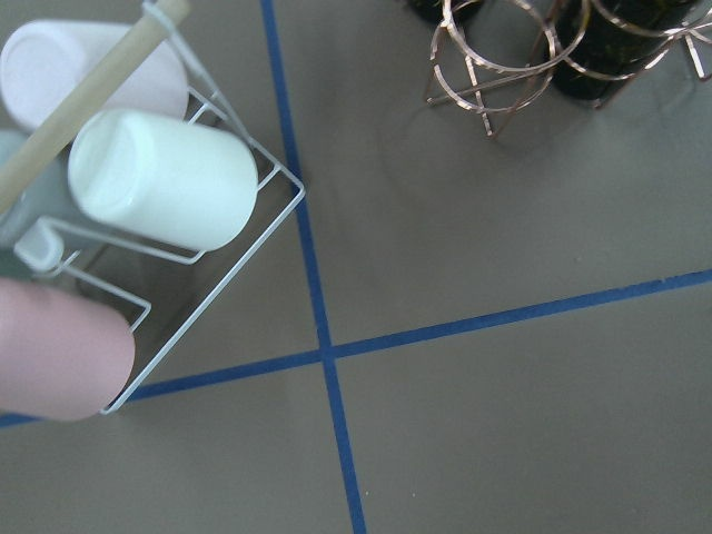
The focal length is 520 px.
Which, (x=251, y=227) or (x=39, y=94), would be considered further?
(x=251, y=227)

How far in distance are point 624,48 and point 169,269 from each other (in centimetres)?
36.3

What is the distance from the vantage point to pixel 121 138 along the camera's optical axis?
261 mm

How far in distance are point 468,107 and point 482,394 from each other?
0.22 meters

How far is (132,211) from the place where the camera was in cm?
26.8

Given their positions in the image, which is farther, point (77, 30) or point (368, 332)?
point (368, 332)

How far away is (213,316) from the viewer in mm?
408

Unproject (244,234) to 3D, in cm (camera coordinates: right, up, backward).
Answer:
(-9.0, 2.9, -41.3)

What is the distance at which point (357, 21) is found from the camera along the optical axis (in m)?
0.43

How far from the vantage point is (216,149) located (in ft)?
0.98

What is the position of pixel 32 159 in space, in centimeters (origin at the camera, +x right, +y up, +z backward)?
(-15.6, 5.3, -24.9)

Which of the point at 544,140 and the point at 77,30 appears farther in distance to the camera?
the point at 544,140

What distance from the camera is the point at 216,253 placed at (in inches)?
16.22

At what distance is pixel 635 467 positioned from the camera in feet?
1.27

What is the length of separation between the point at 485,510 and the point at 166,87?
0.37 m

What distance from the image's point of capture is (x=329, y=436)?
1.300ft

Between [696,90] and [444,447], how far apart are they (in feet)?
1.14

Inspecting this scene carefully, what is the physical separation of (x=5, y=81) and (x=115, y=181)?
9.6 centimetres

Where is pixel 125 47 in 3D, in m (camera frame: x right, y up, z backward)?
(-0.111, 0.107, -0.247)

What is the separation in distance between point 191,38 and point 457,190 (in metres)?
0.25

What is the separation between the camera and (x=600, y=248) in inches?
15.94
